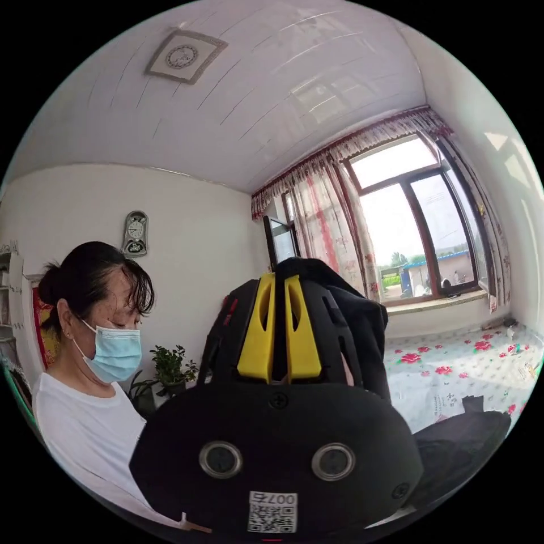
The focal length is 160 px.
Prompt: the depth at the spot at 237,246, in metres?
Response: It's roughly 2.411 metres from the lens.

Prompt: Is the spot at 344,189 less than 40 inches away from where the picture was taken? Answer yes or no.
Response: no

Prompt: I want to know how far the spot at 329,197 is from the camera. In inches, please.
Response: The depth is 73.9 inches.

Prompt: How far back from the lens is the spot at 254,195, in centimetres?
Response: I'd say 273.6 centimetres.

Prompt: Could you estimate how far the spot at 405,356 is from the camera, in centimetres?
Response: The spot at 405,356 sits about 108.1 centimetres away.

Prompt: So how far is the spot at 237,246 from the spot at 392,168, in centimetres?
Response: Roughly 254.1 centimetres.

